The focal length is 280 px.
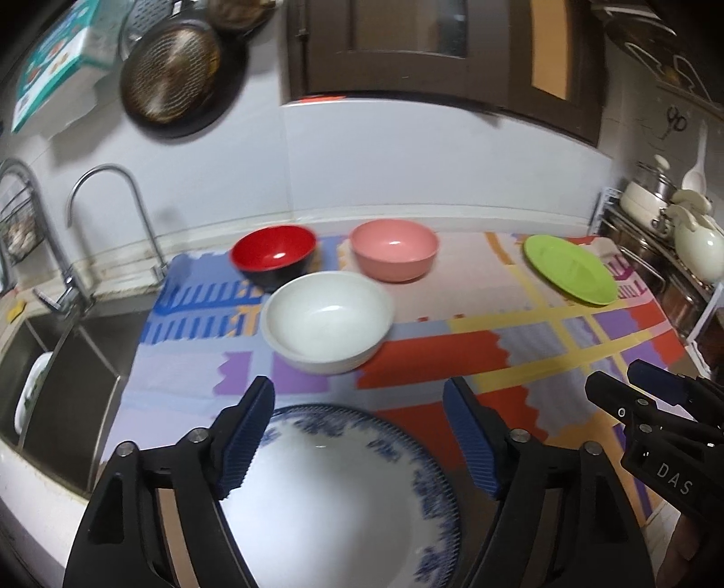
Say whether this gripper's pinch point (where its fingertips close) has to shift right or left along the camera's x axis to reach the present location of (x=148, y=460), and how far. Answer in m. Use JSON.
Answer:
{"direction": "left", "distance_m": 0.063}

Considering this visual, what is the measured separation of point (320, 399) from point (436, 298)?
0.203m

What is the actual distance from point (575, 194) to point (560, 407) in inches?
20.48

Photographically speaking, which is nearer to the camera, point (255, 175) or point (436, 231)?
point (255, 175)

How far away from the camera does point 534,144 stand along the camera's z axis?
0.384 meters

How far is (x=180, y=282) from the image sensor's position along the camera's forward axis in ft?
1.268

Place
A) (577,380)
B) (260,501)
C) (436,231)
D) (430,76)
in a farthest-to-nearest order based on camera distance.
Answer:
(436,231), (430,76), (577,380), (260,501)

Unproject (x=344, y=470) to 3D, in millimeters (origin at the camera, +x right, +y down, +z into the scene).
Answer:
(-11, 132, 199)

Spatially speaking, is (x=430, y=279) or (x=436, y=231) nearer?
(x=430, y=279)

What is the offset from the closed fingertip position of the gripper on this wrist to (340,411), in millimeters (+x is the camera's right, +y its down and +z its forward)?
(-15, 54, 96)

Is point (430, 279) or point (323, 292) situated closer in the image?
point (323, 292)

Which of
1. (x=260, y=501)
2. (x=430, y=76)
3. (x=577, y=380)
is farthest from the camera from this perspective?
(x=430, y=76)

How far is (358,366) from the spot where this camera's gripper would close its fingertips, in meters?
0.130

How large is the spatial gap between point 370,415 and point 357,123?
1.291ft

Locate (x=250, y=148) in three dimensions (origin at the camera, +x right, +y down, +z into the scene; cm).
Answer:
(-16.6, -24.6, 35.5)

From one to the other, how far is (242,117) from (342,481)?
0.470 metres

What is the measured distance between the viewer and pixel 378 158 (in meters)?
0.397

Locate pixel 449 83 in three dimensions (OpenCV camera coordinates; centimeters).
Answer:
(13.9, -34.5, 30.6)

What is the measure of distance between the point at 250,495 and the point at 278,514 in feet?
0.095

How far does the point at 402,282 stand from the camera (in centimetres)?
38.7

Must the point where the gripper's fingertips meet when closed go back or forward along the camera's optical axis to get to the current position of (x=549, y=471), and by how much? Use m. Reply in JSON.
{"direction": "back", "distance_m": 0.076}

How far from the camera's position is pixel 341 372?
0.846 ft

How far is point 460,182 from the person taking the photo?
43.7 cm

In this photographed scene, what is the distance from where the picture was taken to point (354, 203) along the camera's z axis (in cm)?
44.6

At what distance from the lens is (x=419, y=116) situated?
35.3 centimetres

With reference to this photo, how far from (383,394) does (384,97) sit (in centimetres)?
42.2

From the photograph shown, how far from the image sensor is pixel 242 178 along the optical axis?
0.386 m
